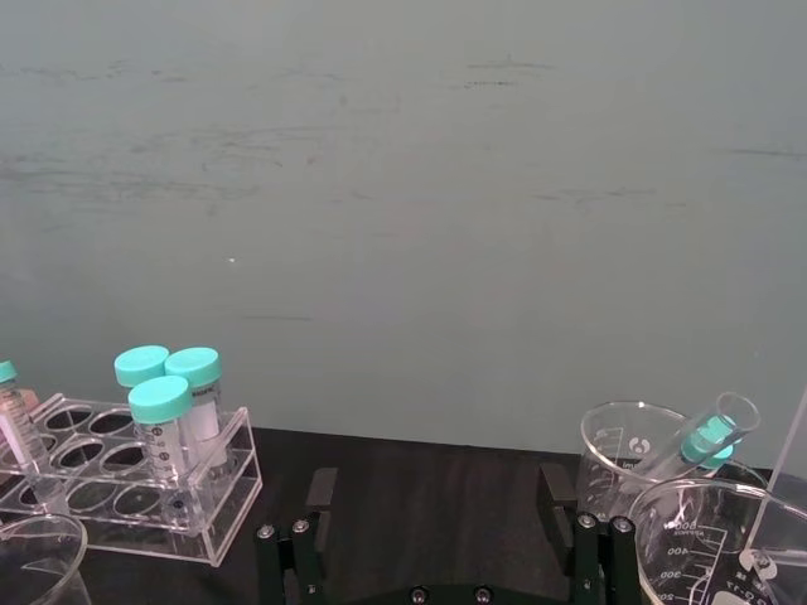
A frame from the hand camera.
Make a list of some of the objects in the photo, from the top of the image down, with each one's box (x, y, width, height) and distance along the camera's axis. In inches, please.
- tube with teal cap: [113, 345, 56, 43]; 12.4 in
- tube with teal cap: [165, 347, 62, 129]; 12.3 in
- tube with teal cap: [129, 376, 69, 107]; 11.0 in
- tube with teal cap: [633, 392, 127, 89]; 10.2 in
- clear acrylic tube rack: [0, 395, 262, 172]; 15.5 in
- glass beaker: [576, 401, 111, 120]; 12.9 in

